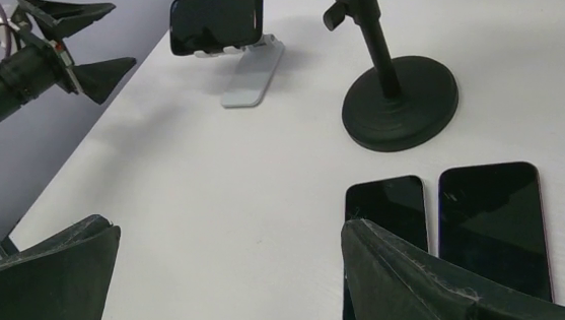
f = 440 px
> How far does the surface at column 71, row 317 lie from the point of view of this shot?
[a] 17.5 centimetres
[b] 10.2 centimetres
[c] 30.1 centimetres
b
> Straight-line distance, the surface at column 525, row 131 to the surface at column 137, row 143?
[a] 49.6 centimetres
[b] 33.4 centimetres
a
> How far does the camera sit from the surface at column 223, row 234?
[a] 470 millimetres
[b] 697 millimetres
a
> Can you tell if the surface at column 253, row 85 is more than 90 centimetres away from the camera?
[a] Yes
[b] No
b
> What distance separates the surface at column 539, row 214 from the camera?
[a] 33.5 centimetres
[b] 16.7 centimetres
a
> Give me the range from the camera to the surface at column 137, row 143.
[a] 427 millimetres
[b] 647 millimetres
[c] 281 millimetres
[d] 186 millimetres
b
